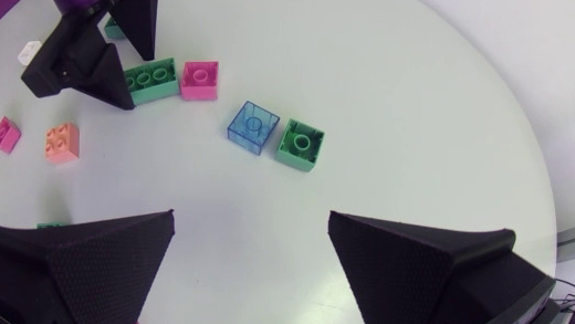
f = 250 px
1. Compute the depth difference, the surface at x=348, y=112 minus the surface at x=212, y=238.
a: 3.5cm b: 6.4cm c: 1.9cm d: 1.0cm
b
2. What distance separates the surface at x=323, y=81 from the camera?
a: 12.9cm b: 25.2cm c: 6.6cm d: 49.3cm
b
3. Is the surface at x=227, y=68 less than 10cm away from where the picture was taken?
a: Yes b: No
b
4. Find the distance between the surface at x=54, y=81 and the camera.
a: 2.1cm b: 4.1cm c: 15.5cm d: 8.0cm
d
5. Where along the depth axis is the surface at x=448, y=75, counting from the camera?
a: 31.3cm b: 135.8cm c: 65.2cm
a
6. What's the distance from my viewpoint to the surface at x=145, y=84?
a: 12.8cm b: 19.0cm c: 8.6cm d: 5.8cm
b
7. Tell me the distance between the surface at x=54, y=81 and the surface at x=212, y=238.
a: 10.6cm b: 7.4cm c: 21.9cm d: 15.2cm
d
